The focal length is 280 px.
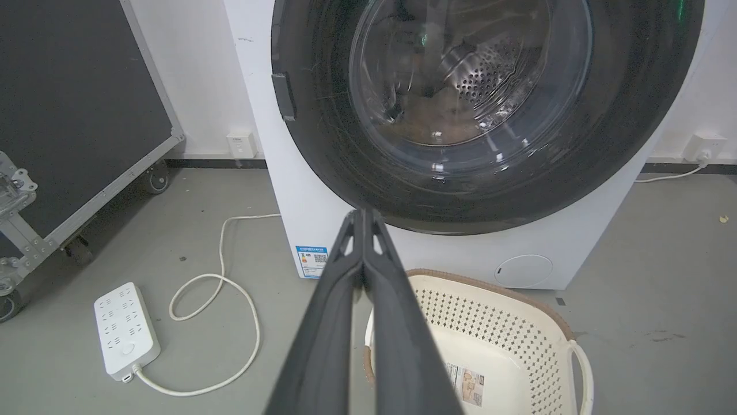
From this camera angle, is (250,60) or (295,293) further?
(295,293)

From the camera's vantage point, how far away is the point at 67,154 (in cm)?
68.5

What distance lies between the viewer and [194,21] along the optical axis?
0.86 m

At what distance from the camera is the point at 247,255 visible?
796 mm

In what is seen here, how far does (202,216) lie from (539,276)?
99.6 cm

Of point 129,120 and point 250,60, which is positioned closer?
point 250,60

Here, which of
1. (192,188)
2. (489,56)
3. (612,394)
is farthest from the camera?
(192,188)

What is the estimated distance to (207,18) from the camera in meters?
0.85

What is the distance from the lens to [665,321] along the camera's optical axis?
57.3cm

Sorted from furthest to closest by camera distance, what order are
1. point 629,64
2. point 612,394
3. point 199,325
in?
point 199,325 → point 612,394 → point 629,64

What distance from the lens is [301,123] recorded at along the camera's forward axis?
1.319 feet

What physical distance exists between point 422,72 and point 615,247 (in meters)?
0.75

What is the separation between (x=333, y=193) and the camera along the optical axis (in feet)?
1.69

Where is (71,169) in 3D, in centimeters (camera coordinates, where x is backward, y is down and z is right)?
(-69.8, -8.1, -76.9)

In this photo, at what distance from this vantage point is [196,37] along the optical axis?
889mm

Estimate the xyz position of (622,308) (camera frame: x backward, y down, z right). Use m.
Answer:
(-0.607, 0.243, 0.576)

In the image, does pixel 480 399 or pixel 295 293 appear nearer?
pixel 480 399

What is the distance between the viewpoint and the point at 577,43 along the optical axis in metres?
0.34

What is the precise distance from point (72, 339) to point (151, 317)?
18.1 centimetres

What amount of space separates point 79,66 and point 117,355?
73.5 centimetres

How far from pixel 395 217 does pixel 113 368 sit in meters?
0.64

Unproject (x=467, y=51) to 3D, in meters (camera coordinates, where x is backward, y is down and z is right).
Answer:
(-0.392, -0.211, 0.142)

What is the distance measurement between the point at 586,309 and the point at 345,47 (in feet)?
2.39
